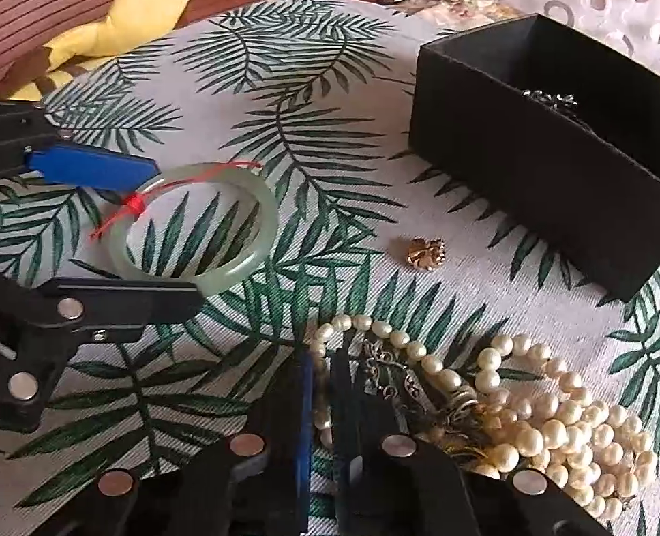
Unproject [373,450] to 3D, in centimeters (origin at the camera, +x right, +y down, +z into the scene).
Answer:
(0.9, 3.9, 8.3)

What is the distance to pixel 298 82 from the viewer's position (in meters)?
0.243

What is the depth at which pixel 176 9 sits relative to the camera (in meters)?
0.503

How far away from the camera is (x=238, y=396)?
4.92 inches

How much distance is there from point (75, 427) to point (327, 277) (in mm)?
105

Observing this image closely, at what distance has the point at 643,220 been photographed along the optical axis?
11.7 centimetres

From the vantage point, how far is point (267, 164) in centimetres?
19.2

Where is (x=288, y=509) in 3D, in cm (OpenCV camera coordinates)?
(-0.8, 4.6, 7.0)

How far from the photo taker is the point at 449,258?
15.8 centimetres

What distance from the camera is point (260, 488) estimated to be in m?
0.074

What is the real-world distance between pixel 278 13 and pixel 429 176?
25.3 centimetres

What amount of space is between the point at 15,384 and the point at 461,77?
178 millimetres

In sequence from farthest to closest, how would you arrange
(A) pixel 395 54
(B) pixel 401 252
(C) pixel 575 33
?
(A) pixel 395 54, (C) pixel 575 33, (B) pixel 401 252

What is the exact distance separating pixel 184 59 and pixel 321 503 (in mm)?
297

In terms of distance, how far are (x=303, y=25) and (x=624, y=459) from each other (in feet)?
1.166

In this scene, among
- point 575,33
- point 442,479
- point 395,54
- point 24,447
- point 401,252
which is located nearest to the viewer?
point 442,479

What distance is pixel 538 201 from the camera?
153 millimetres

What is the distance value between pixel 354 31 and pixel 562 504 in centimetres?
33.6

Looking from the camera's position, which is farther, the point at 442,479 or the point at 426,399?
the point at 426,399

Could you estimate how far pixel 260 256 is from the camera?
15.6 cm

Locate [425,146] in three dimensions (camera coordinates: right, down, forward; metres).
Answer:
(0.045, -0.057, 0.189)

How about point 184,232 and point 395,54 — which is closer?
point 184,232

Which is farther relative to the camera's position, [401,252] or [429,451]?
[401,252]
